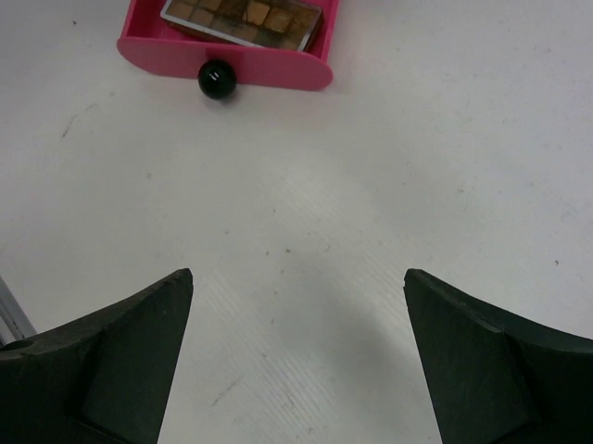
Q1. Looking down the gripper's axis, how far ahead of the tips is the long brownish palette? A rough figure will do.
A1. 0.23 m

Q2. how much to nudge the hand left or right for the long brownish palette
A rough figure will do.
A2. left by 0.02 m

